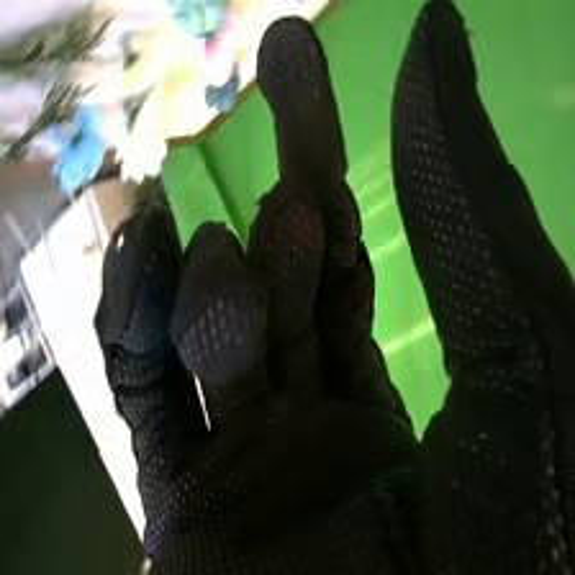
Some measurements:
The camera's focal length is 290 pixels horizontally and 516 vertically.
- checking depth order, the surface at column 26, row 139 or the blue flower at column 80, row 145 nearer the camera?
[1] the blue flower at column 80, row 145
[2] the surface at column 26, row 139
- 2
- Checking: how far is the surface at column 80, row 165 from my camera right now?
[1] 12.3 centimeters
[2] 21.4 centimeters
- 2
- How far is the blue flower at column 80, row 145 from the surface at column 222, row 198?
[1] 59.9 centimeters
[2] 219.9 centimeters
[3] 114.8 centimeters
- 1
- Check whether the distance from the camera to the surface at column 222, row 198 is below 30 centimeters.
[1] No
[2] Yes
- 1
